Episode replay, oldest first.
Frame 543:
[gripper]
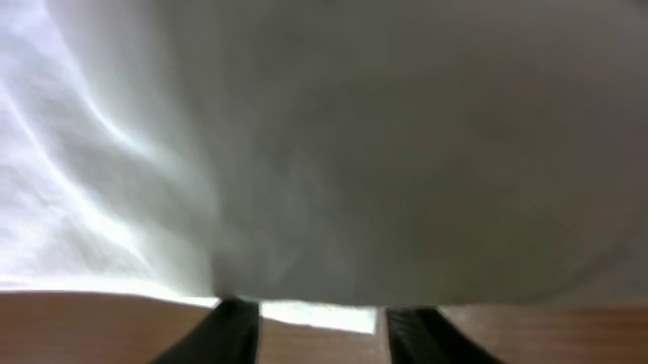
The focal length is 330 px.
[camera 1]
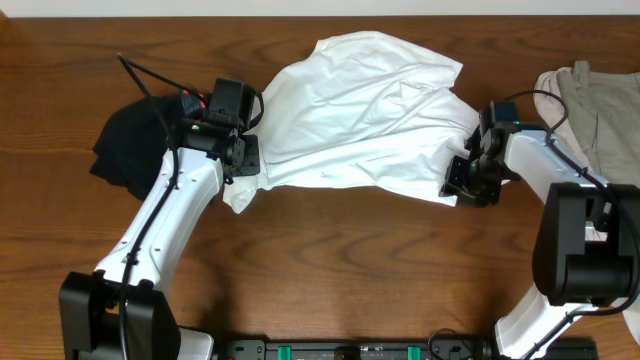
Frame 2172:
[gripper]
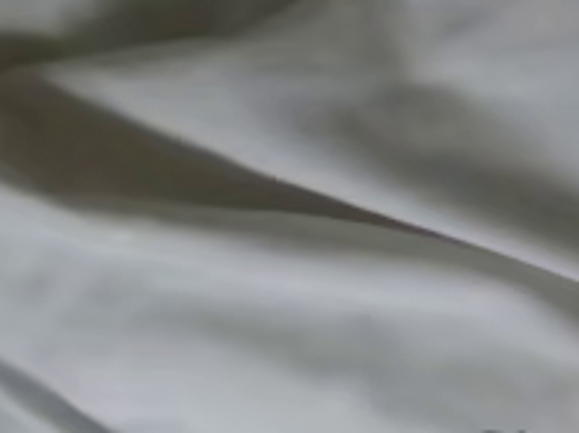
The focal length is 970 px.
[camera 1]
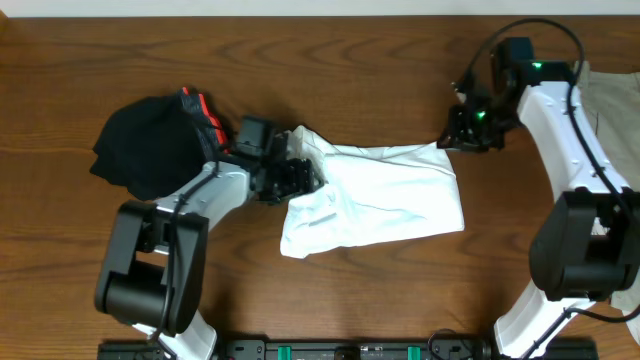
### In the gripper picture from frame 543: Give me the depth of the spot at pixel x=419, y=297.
9.1cm.

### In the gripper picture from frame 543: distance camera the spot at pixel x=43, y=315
16.3cm.

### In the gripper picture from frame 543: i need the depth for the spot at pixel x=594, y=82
5.4cm.

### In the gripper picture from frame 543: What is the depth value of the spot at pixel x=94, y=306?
14.4cm.

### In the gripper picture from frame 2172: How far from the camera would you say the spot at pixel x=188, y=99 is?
20.0cm.

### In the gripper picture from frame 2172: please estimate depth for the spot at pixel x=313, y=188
19.6cm.

